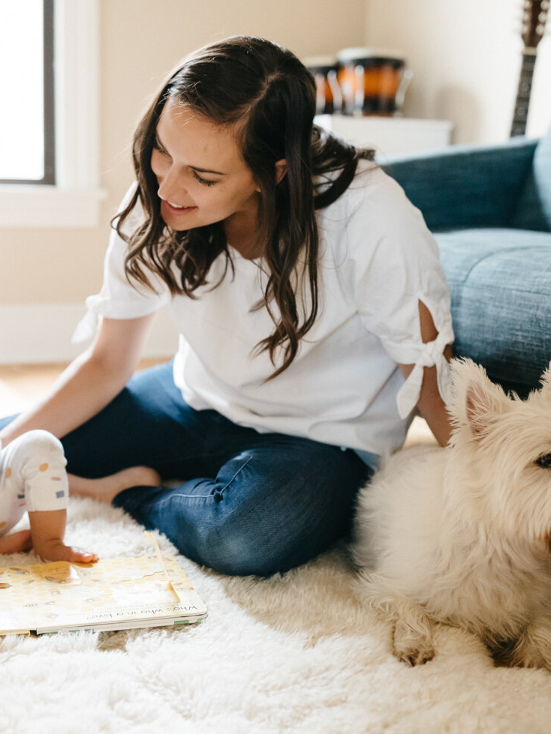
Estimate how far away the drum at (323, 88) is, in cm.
279.7
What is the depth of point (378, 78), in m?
2.66
